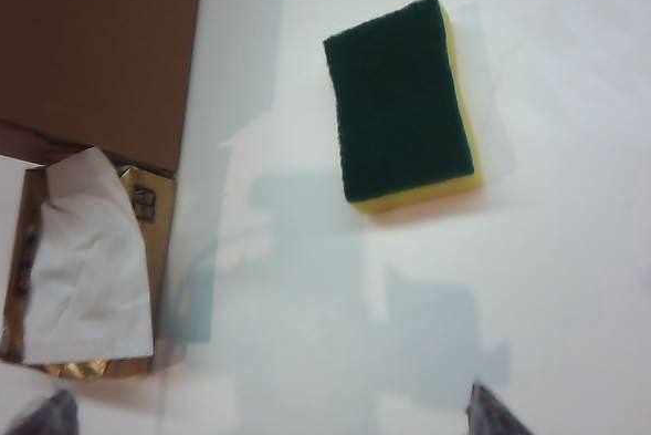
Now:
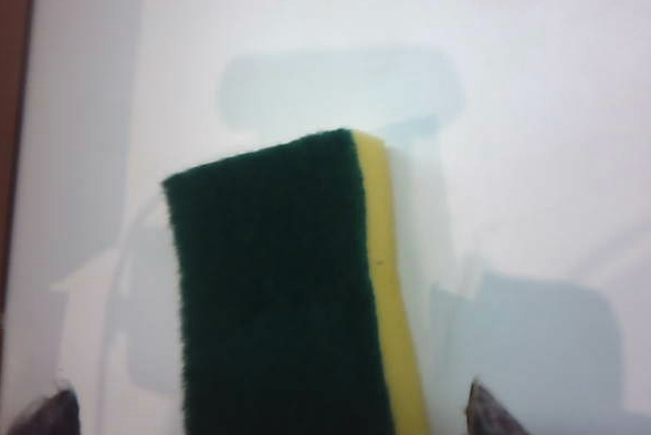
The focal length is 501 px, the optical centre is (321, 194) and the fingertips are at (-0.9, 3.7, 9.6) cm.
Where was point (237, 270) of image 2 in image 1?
[370, 80]
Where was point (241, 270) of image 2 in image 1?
[373, 80]
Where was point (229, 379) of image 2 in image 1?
[370, 138]
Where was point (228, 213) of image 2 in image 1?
[364, 51]
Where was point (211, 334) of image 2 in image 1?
[357, 118]
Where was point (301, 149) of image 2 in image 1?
[408, 11]
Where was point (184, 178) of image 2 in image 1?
[336, 37]
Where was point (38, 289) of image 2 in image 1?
[207, 150]
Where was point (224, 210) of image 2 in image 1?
[362, 50]
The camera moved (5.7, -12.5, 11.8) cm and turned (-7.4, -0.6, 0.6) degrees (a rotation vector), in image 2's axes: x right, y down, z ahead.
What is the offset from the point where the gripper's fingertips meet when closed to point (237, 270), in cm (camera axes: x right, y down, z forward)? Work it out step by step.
Match in image 1: (370, 80)
Lens distortion: small
With the camera's turn undone = (370, 80) rotated by (7.4, 0.6, -0.6) degrees = (376, 9)
Parallax in y = 9 - 270 = -261 px
Pixels from centre = 9 - 194 = -185 px
Depth = (focal length · move down - pixels from centre · move ahead) / parallax = (501 · (-12.5) - (-185) · 11.8) / (-261) = (-6262.5 - (-2183)) / (-261) = -4079.5 / (-261) = 15.6 cm
Right of the camera = (x - centre x) · depth / focal length = (237 - 321) · 15.6 / 501 = -2.6 cm
Down from the camera = (y - centre y) · depth / focal length = (270 - 194) · 15.6 / 501 = 2.4 cm
Offset = (right, down, depth) - fingertips = (-2.6, 2.4, 15.6) - (-0.9, 3.7, 9.6) = (-1.7, -1.3, 6.0) cm
Between the fingers? no
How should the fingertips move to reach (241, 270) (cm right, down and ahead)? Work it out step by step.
Match in image 1: (373, 80)
Lens distortion: small
With the camera's turn undone = (373, 80) rotated by (7.4, 0.6, -0.6) degrees = (379, 9)
Parallax in y = 9 - 270 = -261 px
Pixels from centre = 9 - 194 = -185 px
Depth = (focal length · move down - pixels from centre · move ahead) / parallax = (501 · (-12.5) - (-185) · 11.8) / (-261) = (-6262.5 - (-2183)) / (-261) = -4079.5 / (-261) = 15.6 cm
Right of the camera = (x - centre x) · depth / focal length = (241 - 321) · 15.6 / 501 = -2.5 cm
Down from the camera = (y - centre y) · depth / focal length = (270 - 194) · 15.6 / 501 = 2.4 cm
Offset = (right, down, depth) - fingertips = (-2.5, 2.4, 15.6) - (-0.9, 3.7, 9.6) = (-1.6, -1.3, 6.0) cm
Between the fingers? no
